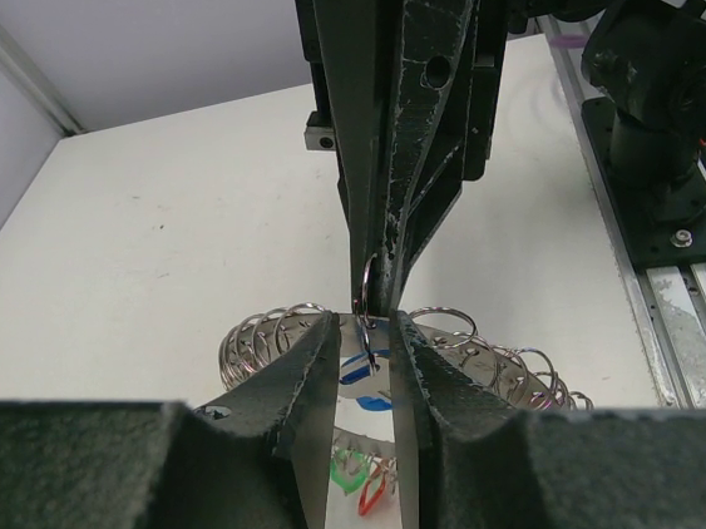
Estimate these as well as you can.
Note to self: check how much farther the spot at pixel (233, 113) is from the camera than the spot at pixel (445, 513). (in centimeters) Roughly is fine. about 58 cm
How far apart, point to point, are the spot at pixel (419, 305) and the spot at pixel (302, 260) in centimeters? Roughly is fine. about 12 cm
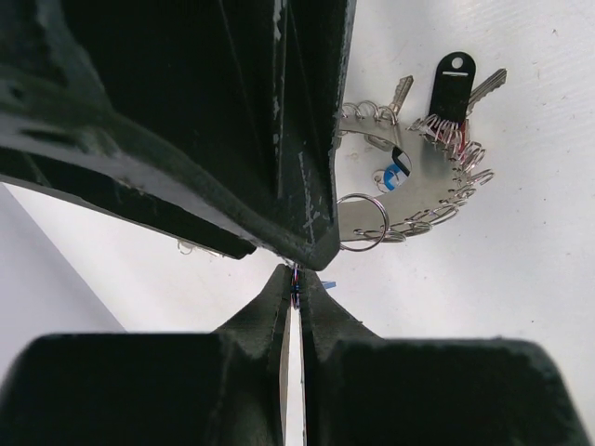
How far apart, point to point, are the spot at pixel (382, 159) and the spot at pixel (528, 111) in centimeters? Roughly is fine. about 9 cm
